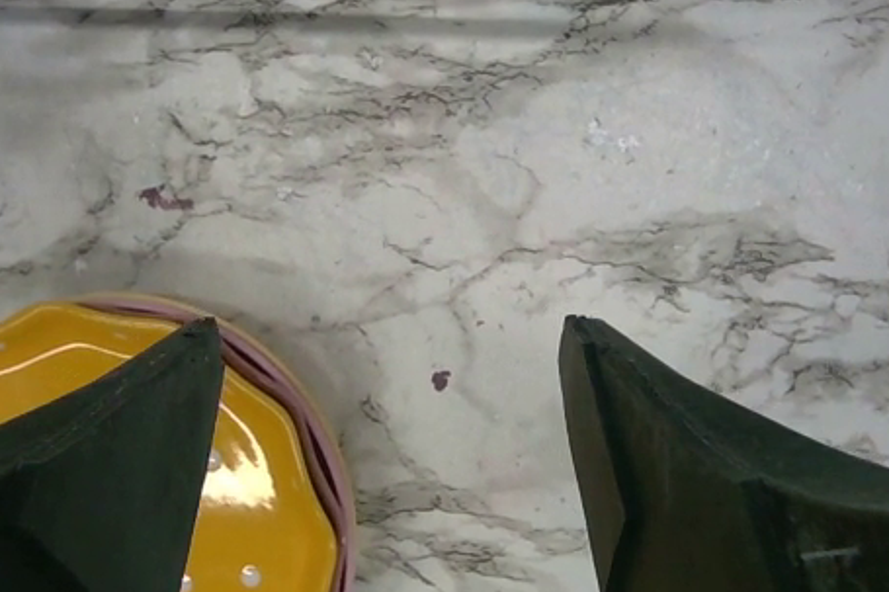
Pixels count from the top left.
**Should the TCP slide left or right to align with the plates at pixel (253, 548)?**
left

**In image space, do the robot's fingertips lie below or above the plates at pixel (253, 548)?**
above

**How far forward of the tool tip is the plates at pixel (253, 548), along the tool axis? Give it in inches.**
around 0.7in

